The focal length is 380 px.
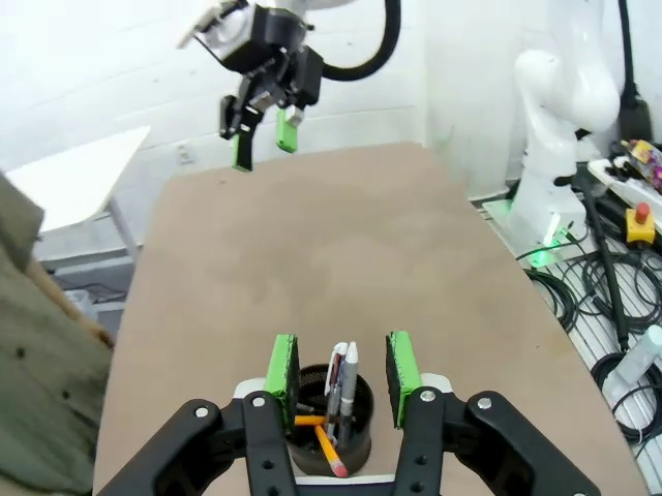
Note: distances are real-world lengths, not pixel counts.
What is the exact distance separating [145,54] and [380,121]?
3.738 ft

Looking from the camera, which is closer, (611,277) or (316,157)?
(611,277)

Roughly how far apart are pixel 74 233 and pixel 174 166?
30.04 inches

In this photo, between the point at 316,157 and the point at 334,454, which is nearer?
the point at 334,454

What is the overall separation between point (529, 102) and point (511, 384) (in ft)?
1.747

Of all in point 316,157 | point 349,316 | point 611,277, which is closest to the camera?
point 349,316

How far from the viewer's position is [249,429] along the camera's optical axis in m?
0.091

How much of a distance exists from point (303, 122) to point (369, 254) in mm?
1288

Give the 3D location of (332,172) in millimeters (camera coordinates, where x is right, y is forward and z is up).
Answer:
(4, 743, 164)

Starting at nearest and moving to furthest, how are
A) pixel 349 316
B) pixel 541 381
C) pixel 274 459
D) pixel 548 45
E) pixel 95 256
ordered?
pixel 274 459, pixel 541 381, pixel 349 316, pixel 548 45, pixel 95 256

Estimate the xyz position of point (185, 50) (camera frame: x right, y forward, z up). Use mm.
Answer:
(-629, 1379, 883)

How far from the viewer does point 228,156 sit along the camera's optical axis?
5.720 feet

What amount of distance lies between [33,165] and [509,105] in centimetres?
219.4

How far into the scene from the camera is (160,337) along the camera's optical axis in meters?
0.460

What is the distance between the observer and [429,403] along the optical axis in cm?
10.0

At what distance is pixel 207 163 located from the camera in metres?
1.747

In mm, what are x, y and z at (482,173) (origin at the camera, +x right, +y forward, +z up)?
(851, 1956, 450)

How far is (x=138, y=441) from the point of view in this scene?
346mm

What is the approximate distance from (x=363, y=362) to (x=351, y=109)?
147.7 cm

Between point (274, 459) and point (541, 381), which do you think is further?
point (541, 381)

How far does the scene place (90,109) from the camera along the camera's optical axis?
1.430 meters

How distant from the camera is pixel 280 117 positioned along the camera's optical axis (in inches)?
13.06

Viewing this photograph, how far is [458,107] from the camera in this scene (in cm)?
169.1
